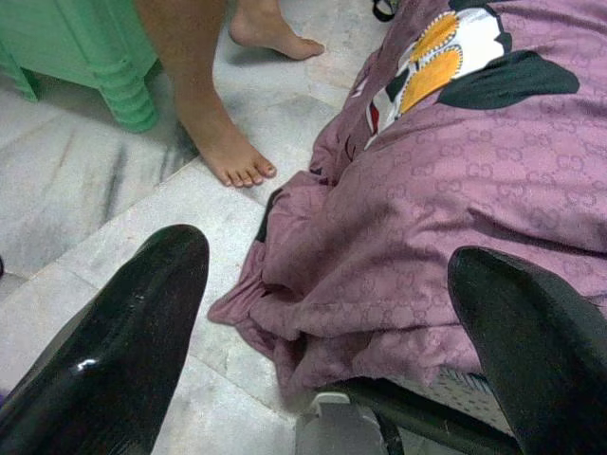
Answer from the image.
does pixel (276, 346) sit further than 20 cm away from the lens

Yes

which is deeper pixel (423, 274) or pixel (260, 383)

Pixel (260, 383)

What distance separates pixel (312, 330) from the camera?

35.1 cm

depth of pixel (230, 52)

94.5 cm

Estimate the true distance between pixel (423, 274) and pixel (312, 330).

14.3 cm

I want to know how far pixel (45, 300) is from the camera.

65.1 cm

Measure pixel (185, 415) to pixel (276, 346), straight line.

18.4 cm

